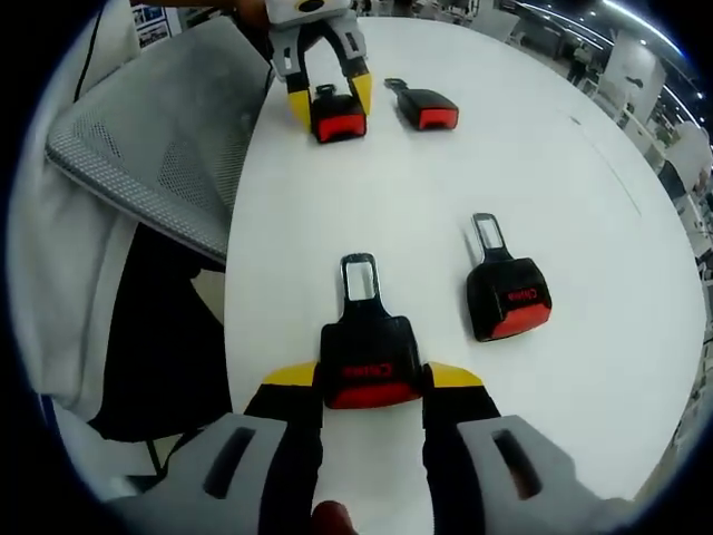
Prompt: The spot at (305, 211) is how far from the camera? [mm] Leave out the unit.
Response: 181

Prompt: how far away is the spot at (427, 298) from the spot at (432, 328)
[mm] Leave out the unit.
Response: 20

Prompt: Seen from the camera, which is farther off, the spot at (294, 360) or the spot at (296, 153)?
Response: spot at (296, 153)

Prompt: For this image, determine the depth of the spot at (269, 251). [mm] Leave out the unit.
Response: 165

